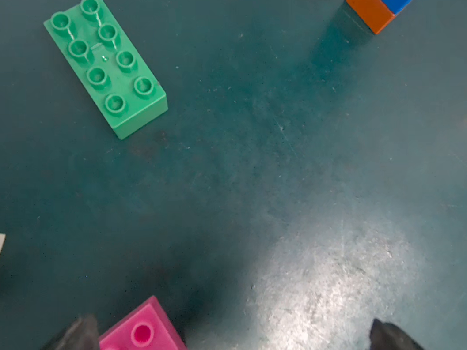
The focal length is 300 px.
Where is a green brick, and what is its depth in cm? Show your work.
Position in the image: (119, 80)
Opposite edges: (81, 81), (133, 46)
Size in the image = sqrt((133 - 81)^2 + (81 - 46)^2) = 63 px
Physical size: about 3.0 cm
Depth = focal length * physical size / size in the image = 300 * 3.0 / 63 = 14.3 cm
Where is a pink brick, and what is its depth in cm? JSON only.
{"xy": [142, 347], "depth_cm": 12.6}
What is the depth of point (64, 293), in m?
0.143
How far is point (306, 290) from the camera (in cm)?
16.0
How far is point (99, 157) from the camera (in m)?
0.156
